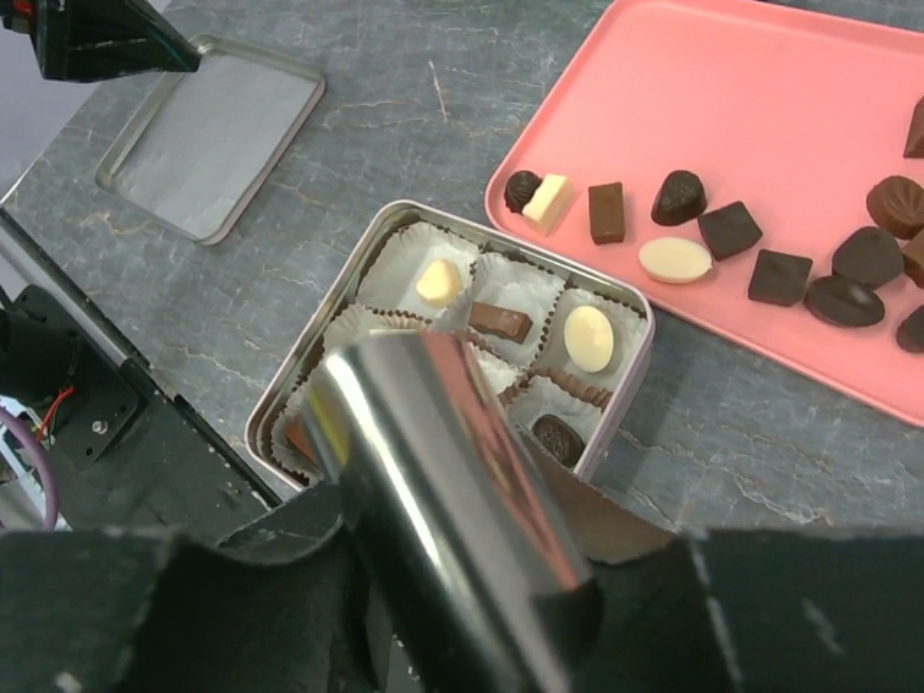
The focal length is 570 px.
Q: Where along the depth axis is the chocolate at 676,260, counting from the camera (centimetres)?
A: Looks like 32.7 centimetres.
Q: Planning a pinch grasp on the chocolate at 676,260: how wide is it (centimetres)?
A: About 4.0 centimetres.
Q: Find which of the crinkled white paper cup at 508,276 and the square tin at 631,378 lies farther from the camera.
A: That would be the crinkled white paper cup.
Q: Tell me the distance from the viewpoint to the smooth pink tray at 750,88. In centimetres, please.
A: Roughly 36.3 centimetres.
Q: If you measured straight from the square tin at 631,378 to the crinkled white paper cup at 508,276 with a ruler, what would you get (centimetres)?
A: Roughly 10.6 centimetres.
